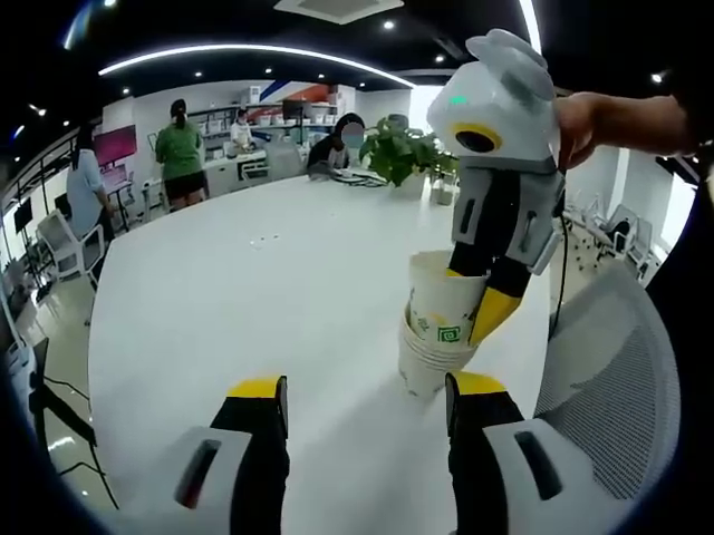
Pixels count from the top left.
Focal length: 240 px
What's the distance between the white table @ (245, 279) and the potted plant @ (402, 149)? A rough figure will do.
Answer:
approx. 64 centimetres
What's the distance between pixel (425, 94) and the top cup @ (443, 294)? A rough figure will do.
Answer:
approx. 645 centimetres
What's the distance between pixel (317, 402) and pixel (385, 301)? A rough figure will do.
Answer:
approx. 19 centimetres
